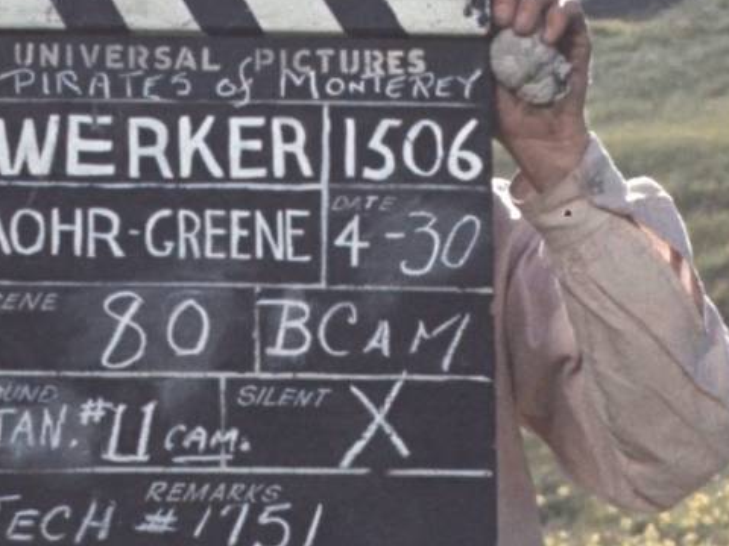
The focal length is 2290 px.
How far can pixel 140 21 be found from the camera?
3.18 metres

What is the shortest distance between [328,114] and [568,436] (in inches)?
22.7

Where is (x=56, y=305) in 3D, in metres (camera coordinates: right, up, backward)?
(-0.43, -0.05, -3.18)

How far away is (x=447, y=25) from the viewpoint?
317cm

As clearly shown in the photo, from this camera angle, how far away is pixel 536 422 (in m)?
3.43

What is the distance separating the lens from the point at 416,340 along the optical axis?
3.20 metres

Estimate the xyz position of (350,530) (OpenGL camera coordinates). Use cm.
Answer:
(-2, -35, -314)

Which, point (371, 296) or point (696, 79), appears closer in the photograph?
point (371, 296)

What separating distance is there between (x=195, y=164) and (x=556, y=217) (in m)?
0.52

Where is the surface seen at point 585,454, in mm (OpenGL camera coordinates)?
(313, -257, -3265)

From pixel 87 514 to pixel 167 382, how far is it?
21 centimetres

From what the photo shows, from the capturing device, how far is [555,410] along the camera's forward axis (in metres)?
3.33

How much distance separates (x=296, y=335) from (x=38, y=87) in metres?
0.50

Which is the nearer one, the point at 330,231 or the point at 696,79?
the point at 330,231

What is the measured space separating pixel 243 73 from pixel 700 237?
17976 millimetres

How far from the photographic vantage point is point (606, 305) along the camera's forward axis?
3049mm

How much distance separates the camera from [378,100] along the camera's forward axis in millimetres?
3230

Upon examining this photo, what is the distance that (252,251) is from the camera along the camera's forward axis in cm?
320

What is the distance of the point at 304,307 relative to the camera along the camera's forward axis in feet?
10.5

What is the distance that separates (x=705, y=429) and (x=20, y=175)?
1005mm
